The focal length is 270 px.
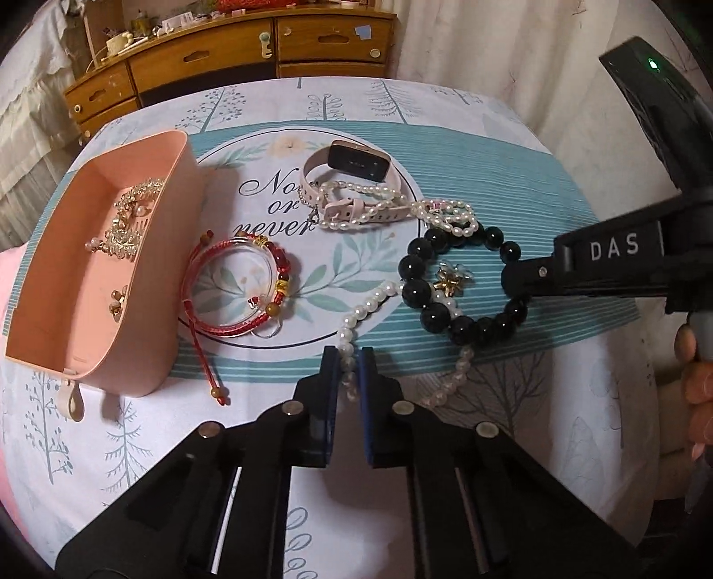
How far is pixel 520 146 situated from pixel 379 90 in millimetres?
191

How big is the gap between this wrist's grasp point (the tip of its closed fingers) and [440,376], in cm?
5.0

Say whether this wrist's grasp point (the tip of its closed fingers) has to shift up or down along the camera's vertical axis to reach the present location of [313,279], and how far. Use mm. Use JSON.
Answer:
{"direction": "up", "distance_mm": 35}

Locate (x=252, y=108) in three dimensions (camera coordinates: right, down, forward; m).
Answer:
(-0.108, -0.189, 0.247)

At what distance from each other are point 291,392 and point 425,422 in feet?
0.244

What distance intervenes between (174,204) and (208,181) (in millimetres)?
64

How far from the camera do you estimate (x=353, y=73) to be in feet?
2.265

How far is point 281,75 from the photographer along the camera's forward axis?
0.662 metres

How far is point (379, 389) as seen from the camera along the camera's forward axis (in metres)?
0.090

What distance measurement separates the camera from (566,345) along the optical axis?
0.142 m

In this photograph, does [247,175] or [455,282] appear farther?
[247,175]

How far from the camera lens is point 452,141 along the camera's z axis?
0.237m

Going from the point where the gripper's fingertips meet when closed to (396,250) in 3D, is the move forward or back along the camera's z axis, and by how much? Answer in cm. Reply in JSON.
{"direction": "forward", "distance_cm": 3.6}

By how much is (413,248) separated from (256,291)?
0.092 m

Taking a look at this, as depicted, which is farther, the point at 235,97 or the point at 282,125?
the point at 235,97

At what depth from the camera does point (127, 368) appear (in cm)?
8.7

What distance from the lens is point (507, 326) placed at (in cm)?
13.5

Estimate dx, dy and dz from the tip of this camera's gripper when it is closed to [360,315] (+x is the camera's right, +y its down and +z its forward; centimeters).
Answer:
(0.6, -1.6, 1.3)

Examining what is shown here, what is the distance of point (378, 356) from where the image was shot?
0.440 ft

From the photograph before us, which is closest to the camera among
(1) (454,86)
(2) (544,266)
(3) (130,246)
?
(2) (544,266)

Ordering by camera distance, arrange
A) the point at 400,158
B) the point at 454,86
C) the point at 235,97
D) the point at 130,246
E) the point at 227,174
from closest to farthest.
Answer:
the point at 130,246 < the point at 227,174 < the point at 400,158 < the point at 235,97 < the point at 454,86

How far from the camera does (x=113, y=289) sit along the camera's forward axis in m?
0.136

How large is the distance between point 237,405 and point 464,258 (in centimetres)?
15.9

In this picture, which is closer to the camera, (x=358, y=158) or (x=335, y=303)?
(x=335, y=303)

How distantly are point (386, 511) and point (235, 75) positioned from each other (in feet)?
3.259

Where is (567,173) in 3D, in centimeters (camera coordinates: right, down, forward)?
(28.1, -13.7, 25.0)

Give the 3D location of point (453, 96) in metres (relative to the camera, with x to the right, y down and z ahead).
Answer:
(0.148, -0.261, 0.306)
